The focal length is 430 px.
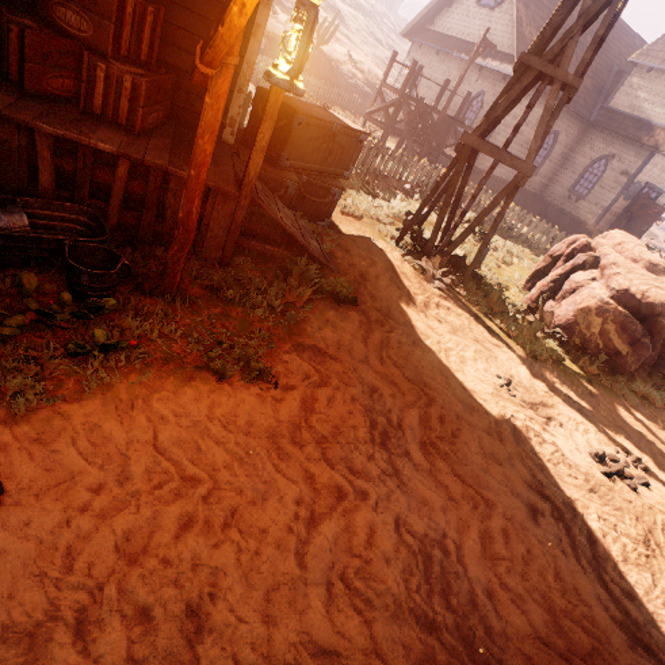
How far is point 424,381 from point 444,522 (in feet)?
6.83

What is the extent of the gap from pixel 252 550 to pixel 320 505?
681 millimetres

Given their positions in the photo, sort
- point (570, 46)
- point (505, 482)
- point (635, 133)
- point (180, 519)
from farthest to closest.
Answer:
point (635, 133) → point (570, 46) → point (505, 482) → point (180, 519)

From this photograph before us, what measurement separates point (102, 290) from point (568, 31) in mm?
8208

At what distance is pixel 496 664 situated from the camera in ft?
9.19

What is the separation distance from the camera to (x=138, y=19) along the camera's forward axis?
4.70 metres

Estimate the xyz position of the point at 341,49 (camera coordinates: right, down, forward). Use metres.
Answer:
(0.67, -23.45, 37.99)

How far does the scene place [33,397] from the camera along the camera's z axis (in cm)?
281

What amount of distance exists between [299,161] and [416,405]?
4.72 metres

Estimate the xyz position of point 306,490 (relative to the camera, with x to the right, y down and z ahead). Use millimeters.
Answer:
(-205, 1242, 3284)

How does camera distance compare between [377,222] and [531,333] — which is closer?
[531,333]

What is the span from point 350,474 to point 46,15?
18.7 feet

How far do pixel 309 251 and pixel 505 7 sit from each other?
933 inches

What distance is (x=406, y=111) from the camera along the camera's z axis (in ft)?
61.5

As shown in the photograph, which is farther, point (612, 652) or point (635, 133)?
point (635, 133)

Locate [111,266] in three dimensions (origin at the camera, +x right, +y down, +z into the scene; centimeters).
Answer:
(-215, -63, 415)

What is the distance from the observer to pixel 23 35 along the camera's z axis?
4.31 metres

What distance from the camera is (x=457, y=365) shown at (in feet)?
20.3

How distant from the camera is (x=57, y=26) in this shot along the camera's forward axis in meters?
4.69

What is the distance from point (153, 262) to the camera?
4.96 meters

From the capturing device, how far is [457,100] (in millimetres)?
24630

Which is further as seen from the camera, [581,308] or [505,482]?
[581,308]

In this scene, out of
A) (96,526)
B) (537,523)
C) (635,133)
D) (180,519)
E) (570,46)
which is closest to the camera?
(96,526)
